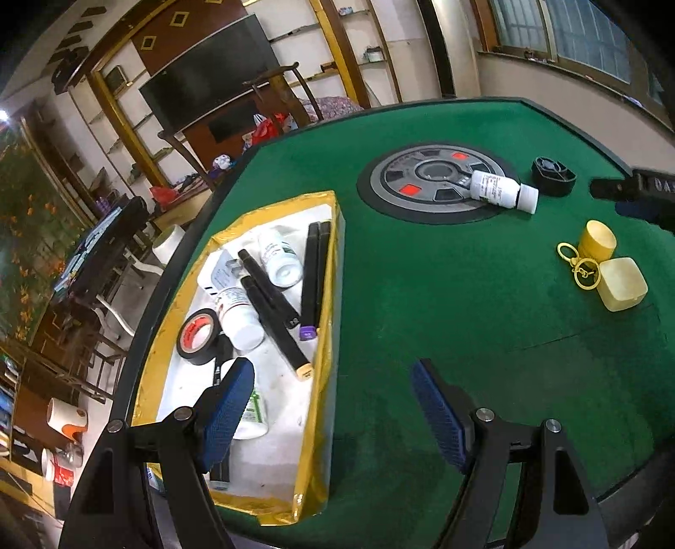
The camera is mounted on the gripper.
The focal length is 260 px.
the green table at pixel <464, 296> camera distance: 20 cm
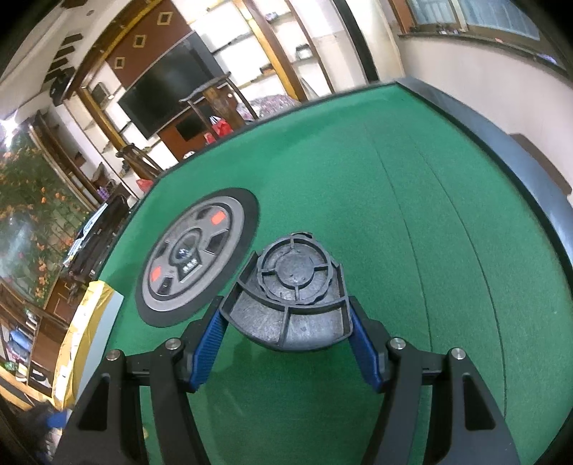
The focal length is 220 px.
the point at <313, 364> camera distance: 13 cm
